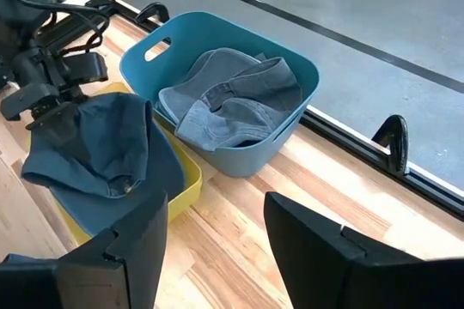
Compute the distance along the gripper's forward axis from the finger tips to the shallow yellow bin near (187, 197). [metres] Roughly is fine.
The shallow yellow bin near (187, 197): 0.25 m.
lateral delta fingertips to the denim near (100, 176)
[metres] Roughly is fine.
That's 0.14 m to the left.
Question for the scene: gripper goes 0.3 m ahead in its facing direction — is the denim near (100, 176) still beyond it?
no
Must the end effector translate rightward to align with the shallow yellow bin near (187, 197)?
no
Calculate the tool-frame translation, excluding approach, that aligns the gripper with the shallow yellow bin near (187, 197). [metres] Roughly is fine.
You'd move 0.02 m to the left and 0.14 m down.
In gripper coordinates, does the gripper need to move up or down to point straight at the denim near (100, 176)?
In the gripper frame, pointing straight at the denim near (100, 176) requires the gripper to move down.
